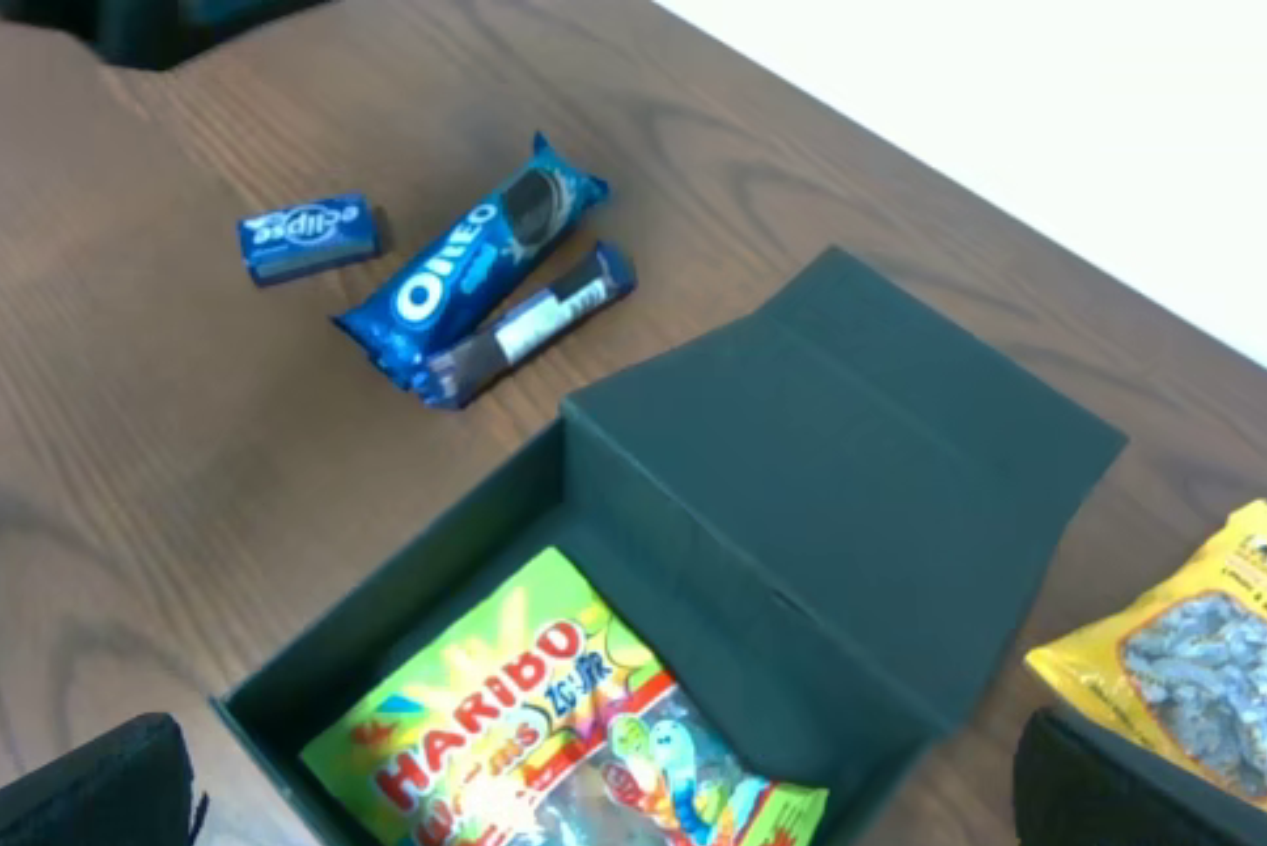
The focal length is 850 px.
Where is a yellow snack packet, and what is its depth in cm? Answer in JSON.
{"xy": [1257, 669], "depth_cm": 36.8}
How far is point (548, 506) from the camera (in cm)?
42.1
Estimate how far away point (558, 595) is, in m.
0.394
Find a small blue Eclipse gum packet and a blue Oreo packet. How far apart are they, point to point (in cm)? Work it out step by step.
Small blue Eclipse gum packet: at (310, 237), depth ≈ 49.0 cm
Blue Oreo packet: at (435, 299), depth ≈ 45.2 cm
Offset across the image ≈ 9.1 cm
Depth offset = 49.0 - 45.2 = 3.8 cm
Distance = sqrt(offset across the image^2 + depth offset^2) = sqrt(9.1^2 + 3.8^2) = 9.9 cm
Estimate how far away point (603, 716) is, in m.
0.366
